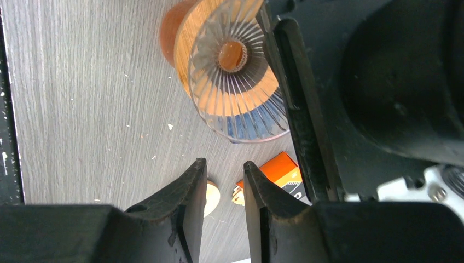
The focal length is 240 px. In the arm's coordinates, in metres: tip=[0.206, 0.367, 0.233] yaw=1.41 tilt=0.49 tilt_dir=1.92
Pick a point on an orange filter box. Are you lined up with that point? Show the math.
Orange filter box: at (280, 170)
Where the gripper would land: (155, 58)
Gap right in the picture ≈ 0.209 m
Gap up in the picture ≈ -0.259 m
Picture right, in the arm's axes = (cos(yaw), sin(yaw)) = (cos(1.41), sin(1.41)) = (0.160, 0.987)
Picture up, in the arm's axes = (-sin(yaw), cos(yaw)) = (-0.987, 0.160)
Move = gap right · picture right + gap up · picture up = 0.209 · (0.160, 0.987) + (-0.259) · (-0.987, 0.160) = (0.289, 0.165) m
New position = tip + move = (0.206, 0.367) + (0.289, 0.165) = (0.495, 0.532) m
Distance to move = √(0.289² + 0.165²) = 0.333 m
Lined up (within 0.02 m)? 0.333 ≥ 0.02, so no
